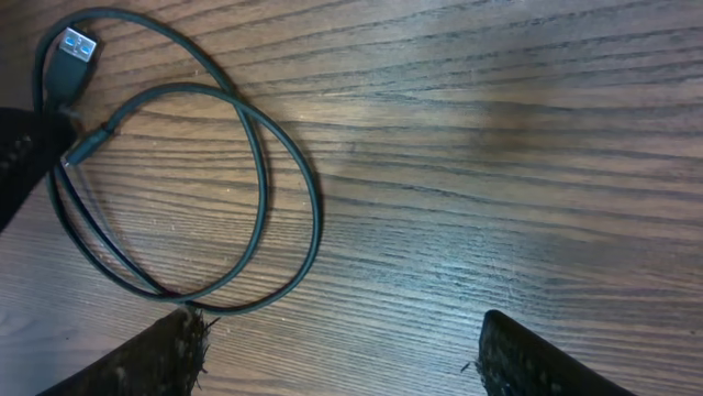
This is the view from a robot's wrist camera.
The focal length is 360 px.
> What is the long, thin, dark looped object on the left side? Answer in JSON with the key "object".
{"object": "USB cable"}
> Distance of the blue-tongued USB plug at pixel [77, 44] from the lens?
The blue-tongued USB plug at pixel [77, 44] sits about 6.7 inches away.
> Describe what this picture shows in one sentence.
A dark cable lies loosely coiled on a brown wood-grain surface, with dark gripper parts showing at the left and bottom edges.
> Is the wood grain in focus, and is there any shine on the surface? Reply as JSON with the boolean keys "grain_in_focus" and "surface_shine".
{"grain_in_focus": true, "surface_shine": true}
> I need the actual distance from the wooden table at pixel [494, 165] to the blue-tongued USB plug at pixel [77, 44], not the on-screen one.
Around 7.8 inches, point to point.
